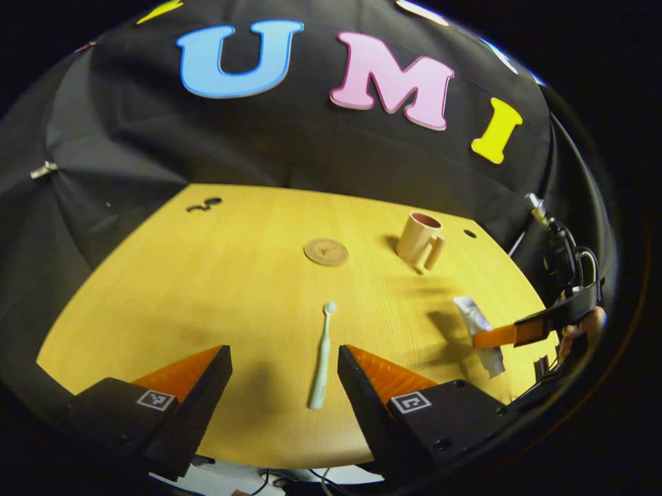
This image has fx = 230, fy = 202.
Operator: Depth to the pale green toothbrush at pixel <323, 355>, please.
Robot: 243 millimeters
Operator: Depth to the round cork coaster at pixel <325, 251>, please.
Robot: 432 millimeters
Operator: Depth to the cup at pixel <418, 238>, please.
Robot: 426 millimeters
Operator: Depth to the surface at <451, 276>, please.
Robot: 443 millimeters
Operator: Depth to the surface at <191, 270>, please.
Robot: 312 millimeters
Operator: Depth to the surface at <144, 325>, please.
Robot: 202 millimeters
